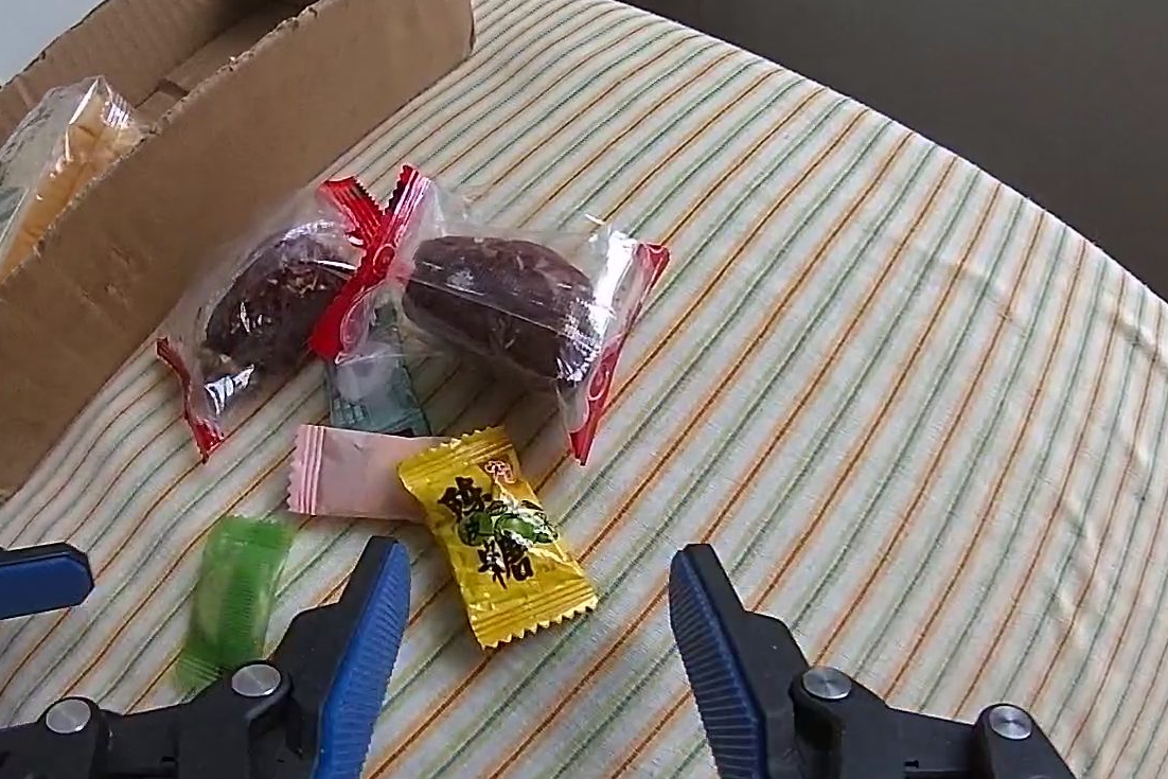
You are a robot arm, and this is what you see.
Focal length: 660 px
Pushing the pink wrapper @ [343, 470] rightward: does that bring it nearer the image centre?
yes
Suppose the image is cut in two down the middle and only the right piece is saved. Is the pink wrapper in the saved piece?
no
